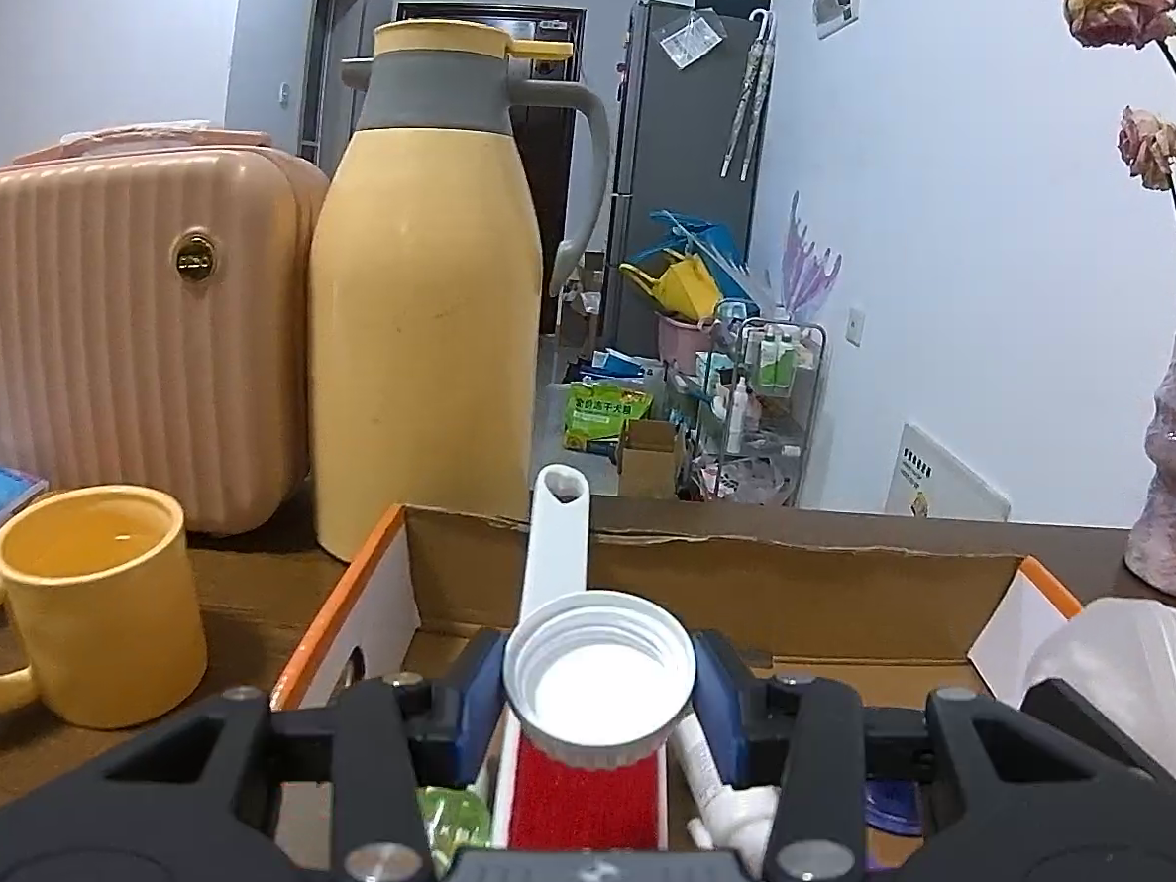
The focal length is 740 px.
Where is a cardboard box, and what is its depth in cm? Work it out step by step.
Position in the image: (652, 446)
Edge pixels: (618, 457), (680, 460)
Apparent size = √((680 - 618)² + (460 - 457)²) = 62 px
Physical size ≈ 18.0 cm
Depth = focal length · physical size / apparent size = 740 · 18.0 / 62 = 214.8 cm
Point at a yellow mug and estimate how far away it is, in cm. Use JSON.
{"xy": [68, 545], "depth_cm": 29.3}
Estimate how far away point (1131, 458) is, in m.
0.81
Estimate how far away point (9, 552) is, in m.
0.25
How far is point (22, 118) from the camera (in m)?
2.03
